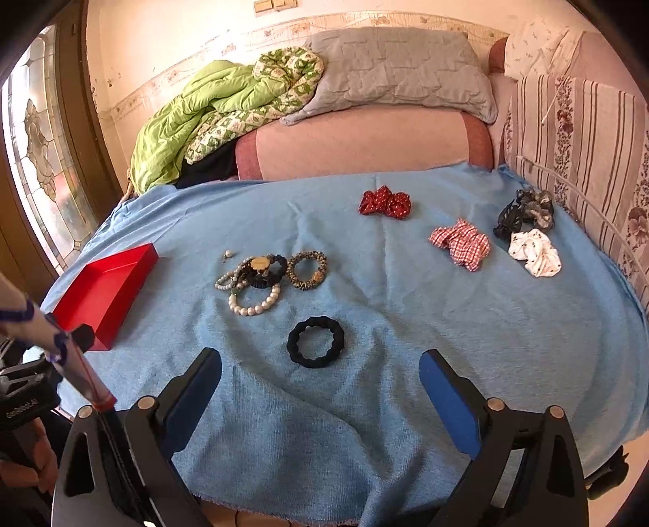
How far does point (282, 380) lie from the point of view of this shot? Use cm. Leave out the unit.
20.6
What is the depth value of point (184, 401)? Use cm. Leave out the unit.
7.2
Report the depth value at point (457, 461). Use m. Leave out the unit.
0.121
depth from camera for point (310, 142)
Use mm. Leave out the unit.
633
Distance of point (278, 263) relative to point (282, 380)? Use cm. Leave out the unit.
17.2
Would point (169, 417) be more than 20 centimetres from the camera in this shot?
nope
